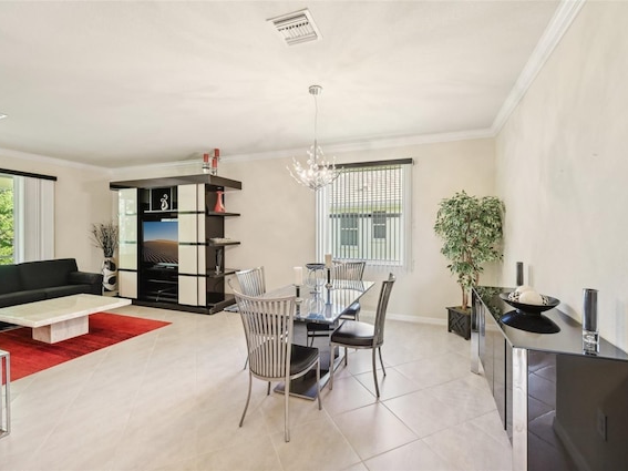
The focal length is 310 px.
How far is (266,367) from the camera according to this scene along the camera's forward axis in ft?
7.32

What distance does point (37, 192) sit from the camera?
5.78 metres

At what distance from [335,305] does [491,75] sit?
2.47 m

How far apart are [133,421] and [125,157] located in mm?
5170

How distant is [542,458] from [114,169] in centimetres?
816

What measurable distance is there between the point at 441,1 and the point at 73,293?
241 inches

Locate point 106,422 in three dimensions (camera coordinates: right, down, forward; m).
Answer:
(-1.50, 1.36, 2.33)

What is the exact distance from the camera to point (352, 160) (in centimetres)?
499

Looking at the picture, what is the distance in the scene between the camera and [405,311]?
4.70 meters

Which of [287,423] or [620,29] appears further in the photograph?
[287,423]

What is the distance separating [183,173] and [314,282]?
13.7 feet

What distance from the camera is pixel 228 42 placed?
2310 mm

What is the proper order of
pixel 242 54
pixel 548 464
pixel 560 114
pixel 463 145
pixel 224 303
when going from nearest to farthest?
pixel 548 464 → pixel 560 114 → pixel 242 54 → pixel 463 145 → pixel 224 303

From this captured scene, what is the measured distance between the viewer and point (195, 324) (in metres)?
4.71

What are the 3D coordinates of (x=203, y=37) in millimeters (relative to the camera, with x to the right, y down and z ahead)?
(-784, -1410, 2254)

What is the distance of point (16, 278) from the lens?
495 centimetres

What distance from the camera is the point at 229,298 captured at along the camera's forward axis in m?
5.77

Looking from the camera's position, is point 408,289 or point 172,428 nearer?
point 172,428

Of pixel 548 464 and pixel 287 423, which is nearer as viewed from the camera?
pixel 548 464

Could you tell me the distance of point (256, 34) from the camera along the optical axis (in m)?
2.21

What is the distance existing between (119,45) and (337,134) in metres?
2.81

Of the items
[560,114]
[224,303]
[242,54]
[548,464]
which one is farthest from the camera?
[224,303]

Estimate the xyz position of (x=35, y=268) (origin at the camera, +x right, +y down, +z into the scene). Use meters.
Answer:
(-4.46, 0.54, 5.19)
